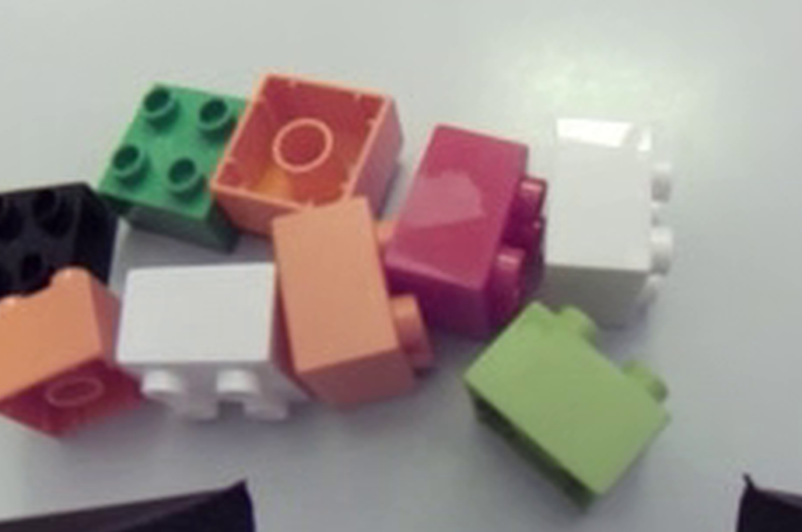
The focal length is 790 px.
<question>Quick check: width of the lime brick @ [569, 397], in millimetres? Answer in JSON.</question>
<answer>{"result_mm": 22}</answer>
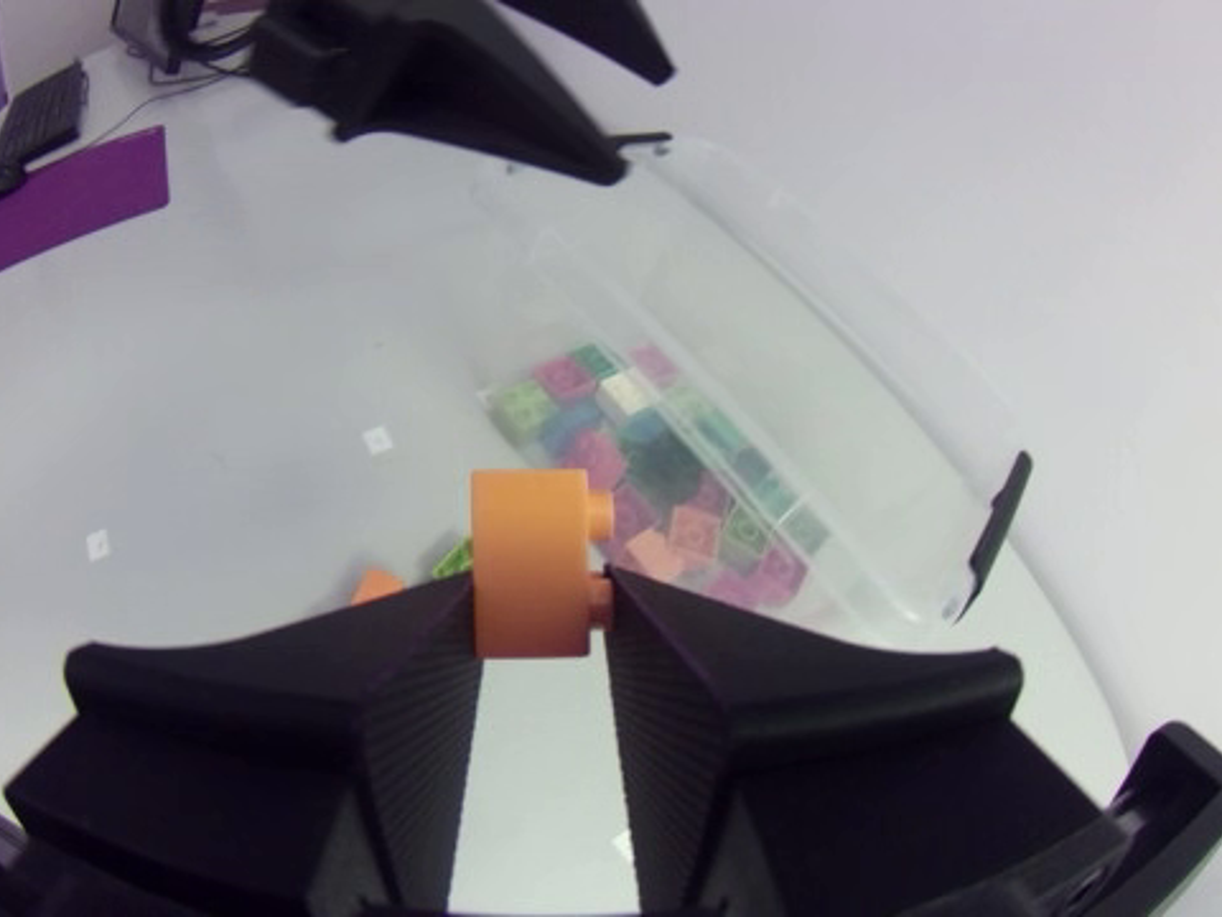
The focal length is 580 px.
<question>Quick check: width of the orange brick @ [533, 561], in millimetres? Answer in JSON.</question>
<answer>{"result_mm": 20}</answer>
